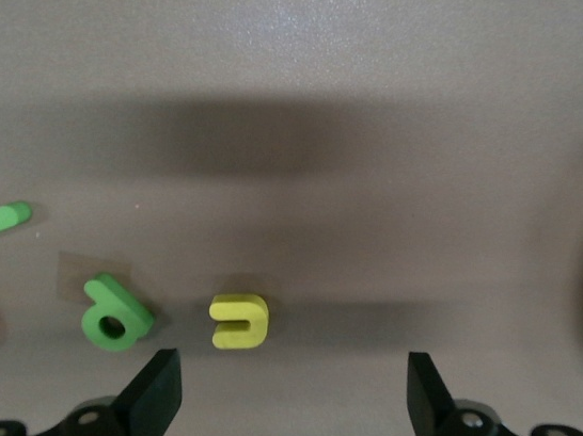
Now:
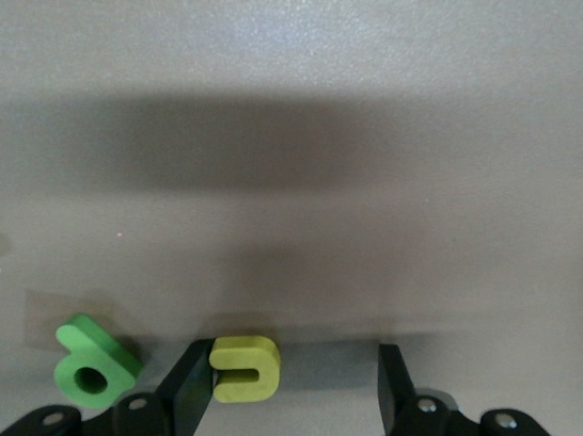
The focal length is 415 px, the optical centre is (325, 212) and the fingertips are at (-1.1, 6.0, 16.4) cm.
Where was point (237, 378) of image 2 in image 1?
[232, 328]
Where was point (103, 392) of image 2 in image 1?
[121, 337]
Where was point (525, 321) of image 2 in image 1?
[475, 286]
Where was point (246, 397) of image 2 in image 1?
[239, 344]
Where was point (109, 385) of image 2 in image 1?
[126, 331]
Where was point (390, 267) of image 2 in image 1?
[361, 239]
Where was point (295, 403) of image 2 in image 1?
[281, 351]
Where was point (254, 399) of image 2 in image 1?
[246, 346]
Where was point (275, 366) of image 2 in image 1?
[264, 318]
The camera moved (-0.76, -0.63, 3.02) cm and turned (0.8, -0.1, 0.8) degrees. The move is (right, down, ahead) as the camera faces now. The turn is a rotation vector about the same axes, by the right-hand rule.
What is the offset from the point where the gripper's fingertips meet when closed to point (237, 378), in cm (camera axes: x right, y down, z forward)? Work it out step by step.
In image 1: (232, 328)
Lens distortion: small
Without the rotation = (232, 328) rotated by (-0.8, 0.1, -0.8) degrees = (234, 336)
Parallax in y = 336 - 378 = -42 px
Pixels from centre = 336 - 212 = 124 px
Depth = (focal length × move down - pixels from centre × move ahead) / parallax = (415 × (-0.63) - 124 × 3.02) / (-42) = (-261.45 - 374.48) / (-42) = -635.93 / (-42) = 15.1 cm
Right of the camera = (x - centre x) × depth / focal length = (237 - 325) × 15.1 / 415 = -3.2 cm
Down from the camera = (y - centre y) × depth / focal length = (378 - 212) × 15.1 / 415 = 6.0 cm
Offset = (right, down, depth) - fingertips = (-3.2, 6.0, 15.1) - (-1.1, 6.0, 16.4) = (-2.1, 0.0, -1.3) cm
Between the fingers? maybe
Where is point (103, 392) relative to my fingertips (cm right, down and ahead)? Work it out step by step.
In image 1: (121, 337)
Lens distortion: small
Without the rotation = (121, 337) rotated by (-0.8, 0.1, -0.8) degrees = (123, 346)
Parallax in y = 346 - 392 = -46 px
Pixels from centre = 346 - 212 = 134 px
Depth = (focal length × move down - pixels from centre × move ahead) / parallax = (415 × (-0.63) - 134 × 3.02) / (-46) = (-261.45 - 404.68) / (-46) = -666.13 / (-46) = 14.5 cm
Right of the camera ≈ -7.9 cm
Down from the camera ≈ 6.4 cm
Offset = (right, down, depth) - fingertips = (-7.9, 6.4, 14.5) - (-1.1, 6.0, 16.4) = (-6.8, 0.4, -1.9) cm
Between the fingers? no
